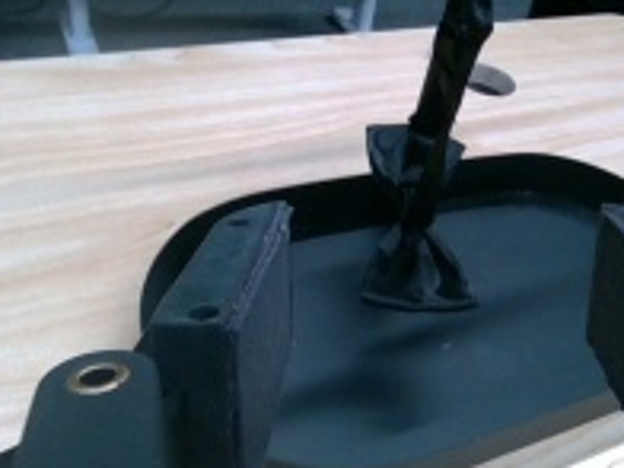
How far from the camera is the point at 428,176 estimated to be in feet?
0.951

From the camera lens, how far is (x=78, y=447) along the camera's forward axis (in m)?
0.061

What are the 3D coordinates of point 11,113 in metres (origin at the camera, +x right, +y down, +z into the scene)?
(-0.171, -0.070, 0.412)

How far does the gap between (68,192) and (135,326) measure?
0.318ft

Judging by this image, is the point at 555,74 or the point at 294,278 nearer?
the point at 294,278

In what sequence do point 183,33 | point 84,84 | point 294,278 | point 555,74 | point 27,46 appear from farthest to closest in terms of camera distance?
point 183,33 → point 27,46 → point 555,74 → point 84,84 → point 294,278

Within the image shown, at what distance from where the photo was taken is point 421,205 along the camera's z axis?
0.949 ft

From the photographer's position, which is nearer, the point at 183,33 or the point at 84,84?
the point at 84,84

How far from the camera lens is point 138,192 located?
37.7 cm

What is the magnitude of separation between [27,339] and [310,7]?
6.241ft

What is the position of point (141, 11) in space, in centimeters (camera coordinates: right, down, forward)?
(-45.2, -59.9, 189.1)

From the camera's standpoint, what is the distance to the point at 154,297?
0.300 m

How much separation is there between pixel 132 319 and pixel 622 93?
17.04 inches

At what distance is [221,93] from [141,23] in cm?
150.8

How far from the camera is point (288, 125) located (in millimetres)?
443

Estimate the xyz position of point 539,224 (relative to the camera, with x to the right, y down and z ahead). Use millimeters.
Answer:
(135, -6, 398)

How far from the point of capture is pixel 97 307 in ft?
1.043

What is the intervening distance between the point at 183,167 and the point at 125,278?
0.296 ft

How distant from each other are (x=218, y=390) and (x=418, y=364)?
249mm

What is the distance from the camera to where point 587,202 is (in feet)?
1.343

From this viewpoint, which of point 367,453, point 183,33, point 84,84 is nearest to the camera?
point 367,453

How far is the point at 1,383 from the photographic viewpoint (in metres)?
0.284

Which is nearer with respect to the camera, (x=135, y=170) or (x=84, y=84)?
(x=135, y=170)
